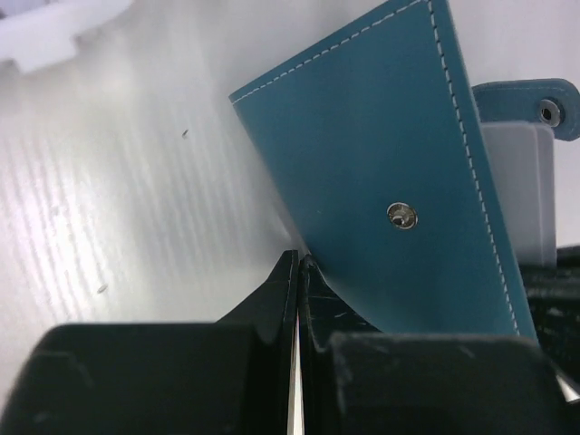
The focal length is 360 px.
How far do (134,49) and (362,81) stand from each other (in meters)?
0.084

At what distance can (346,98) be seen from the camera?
0.096m

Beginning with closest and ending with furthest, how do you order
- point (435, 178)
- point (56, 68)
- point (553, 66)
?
point (435, 178) < point (56, 68) < point (553, 66)

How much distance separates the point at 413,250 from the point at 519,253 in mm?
28

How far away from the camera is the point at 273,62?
0.133m

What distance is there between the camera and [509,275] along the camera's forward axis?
0.092 meters

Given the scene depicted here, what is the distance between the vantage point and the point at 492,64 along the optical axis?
15.1cm

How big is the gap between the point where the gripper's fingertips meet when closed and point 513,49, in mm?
131

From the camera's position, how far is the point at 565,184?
171 millimetres

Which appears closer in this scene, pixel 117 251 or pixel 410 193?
pixel 410 193

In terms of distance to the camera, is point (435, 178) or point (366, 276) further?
point (366, 276)

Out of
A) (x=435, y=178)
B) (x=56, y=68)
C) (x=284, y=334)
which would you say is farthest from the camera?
(x=56, y=68)

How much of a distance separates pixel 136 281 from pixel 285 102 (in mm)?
91

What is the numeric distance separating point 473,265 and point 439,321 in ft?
0.087

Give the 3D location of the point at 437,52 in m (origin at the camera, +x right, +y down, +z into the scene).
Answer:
(0.032, -0.037, 0.078)

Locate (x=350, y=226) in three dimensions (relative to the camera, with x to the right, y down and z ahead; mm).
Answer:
(19, 3, 119)

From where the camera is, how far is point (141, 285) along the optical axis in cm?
14.1

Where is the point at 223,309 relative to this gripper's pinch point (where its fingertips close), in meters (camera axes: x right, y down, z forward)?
(-0.031, 0.020, 0.000)

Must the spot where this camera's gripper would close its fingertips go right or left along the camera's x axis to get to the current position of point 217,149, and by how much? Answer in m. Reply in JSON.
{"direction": "left", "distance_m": 0.030}

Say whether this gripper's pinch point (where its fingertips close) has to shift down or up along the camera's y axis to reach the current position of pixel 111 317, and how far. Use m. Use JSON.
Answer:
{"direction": "down", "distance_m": 0.021}

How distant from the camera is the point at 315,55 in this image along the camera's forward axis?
0.312ft

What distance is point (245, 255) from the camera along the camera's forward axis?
14.6 centimetres

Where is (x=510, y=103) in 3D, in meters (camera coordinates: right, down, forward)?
(0.077, -0.041, 0.125)

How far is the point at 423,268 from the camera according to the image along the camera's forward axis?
0.357 ft

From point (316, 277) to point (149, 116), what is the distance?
0.083 metres

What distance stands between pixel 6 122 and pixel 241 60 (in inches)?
3.29

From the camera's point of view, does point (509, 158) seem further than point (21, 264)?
No
